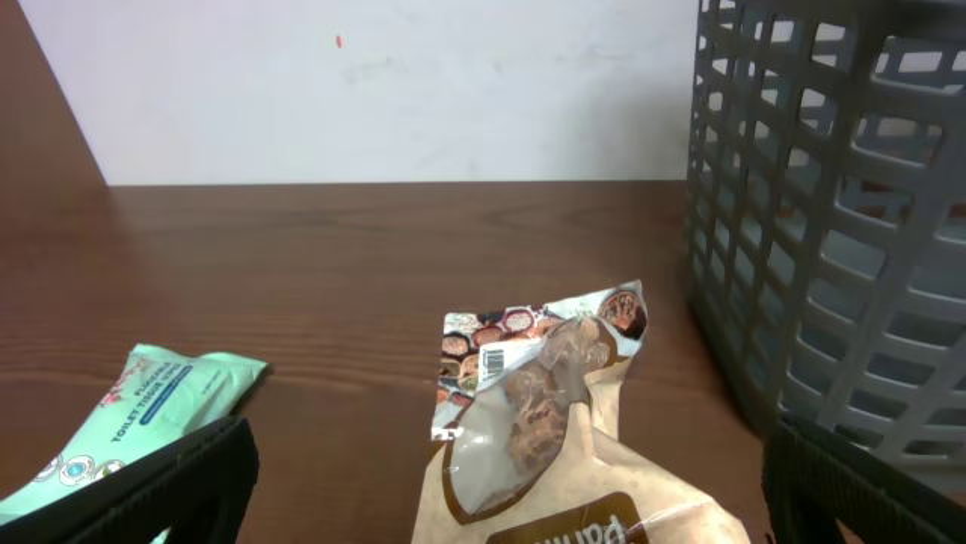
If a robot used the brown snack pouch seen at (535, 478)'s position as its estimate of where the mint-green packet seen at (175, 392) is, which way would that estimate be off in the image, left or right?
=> right
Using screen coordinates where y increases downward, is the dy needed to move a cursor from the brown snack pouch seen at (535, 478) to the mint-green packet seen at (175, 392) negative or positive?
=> negative
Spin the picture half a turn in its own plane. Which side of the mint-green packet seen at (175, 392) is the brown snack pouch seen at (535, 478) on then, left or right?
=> left
